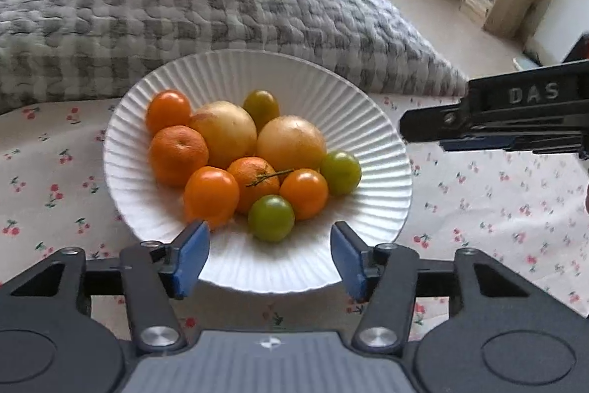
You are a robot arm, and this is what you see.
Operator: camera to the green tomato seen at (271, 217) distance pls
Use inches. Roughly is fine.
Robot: approximately 8 in
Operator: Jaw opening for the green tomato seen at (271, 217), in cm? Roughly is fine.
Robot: approximately 3 cm
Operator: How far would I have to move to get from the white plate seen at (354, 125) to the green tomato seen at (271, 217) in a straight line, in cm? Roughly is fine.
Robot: approximately 12 cm
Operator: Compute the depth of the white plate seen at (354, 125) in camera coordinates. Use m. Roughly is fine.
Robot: approximately 0.29 m
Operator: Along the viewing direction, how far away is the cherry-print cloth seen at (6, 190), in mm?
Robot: approximately 221 mm
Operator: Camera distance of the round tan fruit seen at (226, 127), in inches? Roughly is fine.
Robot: approximately 10 in
